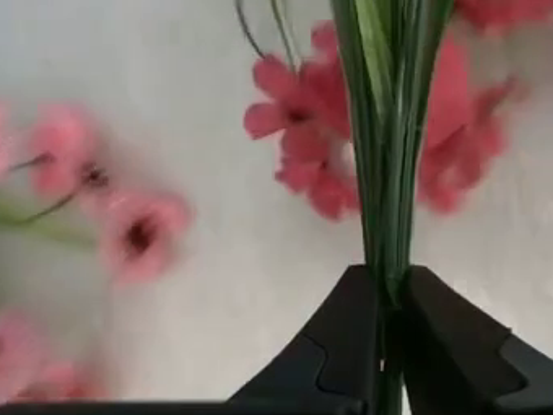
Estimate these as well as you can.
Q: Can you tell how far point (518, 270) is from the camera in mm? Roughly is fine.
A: 173
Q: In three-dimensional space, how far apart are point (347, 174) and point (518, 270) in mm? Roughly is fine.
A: 68
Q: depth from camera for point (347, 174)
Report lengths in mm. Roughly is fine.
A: 183
